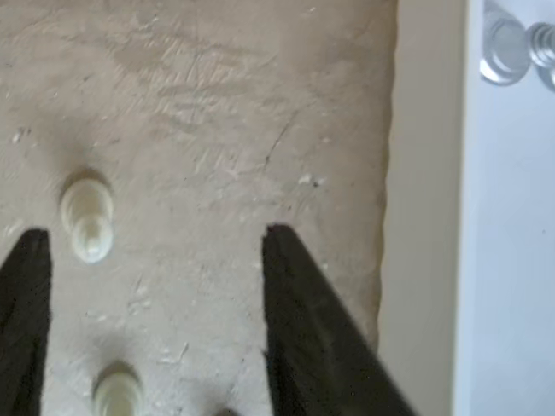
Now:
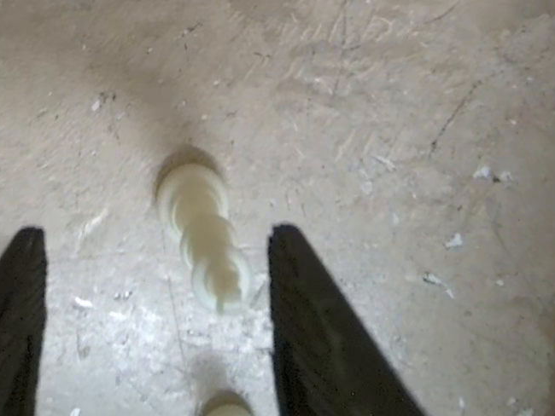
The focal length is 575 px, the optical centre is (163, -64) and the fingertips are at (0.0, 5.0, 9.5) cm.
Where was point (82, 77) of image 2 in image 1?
[5, 117]
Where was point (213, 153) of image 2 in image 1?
[102, 171]
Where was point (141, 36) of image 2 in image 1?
[49, 85]
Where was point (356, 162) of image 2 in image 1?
[210, 174]
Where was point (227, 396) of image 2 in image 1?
[118, 366]
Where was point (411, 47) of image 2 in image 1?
[246, 86]
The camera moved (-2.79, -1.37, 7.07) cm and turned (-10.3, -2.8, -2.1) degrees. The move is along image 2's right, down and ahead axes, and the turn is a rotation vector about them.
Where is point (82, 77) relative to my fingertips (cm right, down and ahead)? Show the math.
Match in image 1: (5, 117)
Lens distortion: small, but non-square pixels can throw off triangulation
Depth by eye ≈ 15.5 cm
Right of the camera ≈ -2.2 cm
Down from the camera ≈ 3.6 cm
From the fingertips = (right, down, depth) - fingertips = (-2.2, 3.6, 15.5) - (0.0, 5.0, 9.5) = (-2.2, -1.4, 6.0) cm
Is that point where the fingertips would close? no
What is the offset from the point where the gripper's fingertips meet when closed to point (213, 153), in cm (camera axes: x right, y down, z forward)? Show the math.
Match in image 1: (102, 171)
Lens distortion: small
With the camera's turn undone = (102, 171) rotated by (10.3, 2.8, 2.1) degrees = (127, 55)
Parallax in y = 55 - 153 = -98 px
Pixels from centre = 55 - (-64) = 119 px
Depth = (focal length * move down - pixels from centre * move ahead) / parallax = (575 * (-1.37) - 119 * 7.07) / (-98) = (-787.75 - 841.33) / (-98) = -1629.08 / (-98) = 16.6 cm
Right of the camera ≈ 1.4 cm
Down from the camera ≈ 5.9 cm
From the fingertips = (right, down, depth) - fingertips = (1.4, 5.9, 16.6) - (0.0, 5.0, 9.5) = (1.4, 0.9, 7.1) cm
Is that point where the fingertips would close? no
